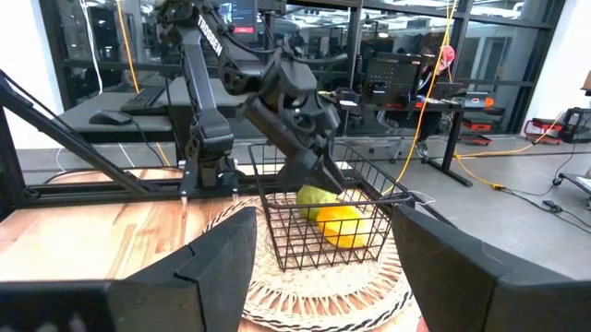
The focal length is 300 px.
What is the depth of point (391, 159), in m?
3.291
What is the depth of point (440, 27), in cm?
369.1
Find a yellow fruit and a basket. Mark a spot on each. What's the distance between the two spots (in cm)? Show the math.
Yellow fruit: at (335, 216), depth ≈ 52.8 cm
Basket: at (343, 240), depth ≈ 50.5 cm
Offset in the image plane ≈ 3.9 cm
Depth offset = 52.8 − 50.5 = 2.3 cm
Straight-line distance = √(offset in the image plane² + depth offset²) = √(3.9² + 2.3²) = 4.5 cm
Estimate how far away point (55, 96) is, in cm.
313.1
